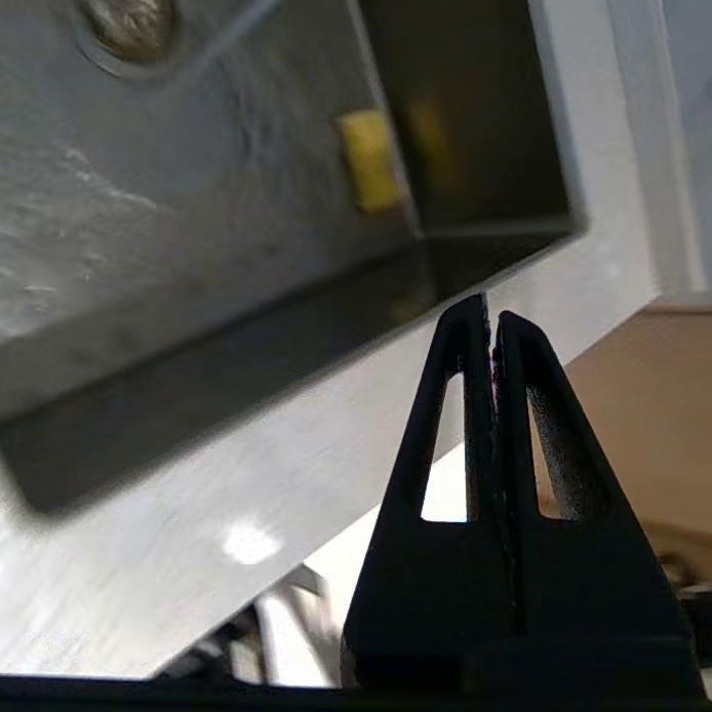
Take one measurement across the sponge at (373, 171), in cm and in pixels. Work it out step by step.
Actual size ≈ 11.0 cm
Opposite edges: (357, 111), (384, 212)
Size in pixels = √((384 − 357)² + (212 − 111)²) = 105 px
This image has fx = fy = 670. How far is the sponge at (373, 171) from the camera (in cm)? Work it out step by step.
Depth = focal length × actual size ÷ size in pixels = 670 × 11.0 ÷ 105 = 70.2 cm
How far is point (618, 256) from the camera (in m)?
0.672
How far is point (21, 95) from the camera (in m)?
0.496
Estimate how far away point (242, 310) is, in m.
0.631
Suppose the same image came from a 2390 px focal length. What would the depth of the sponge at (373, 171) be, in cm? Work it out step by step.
Depth = focal length × actual size ÷ size in pixels = 2390 × 11.0 ÷ 105 = 250.4 cm
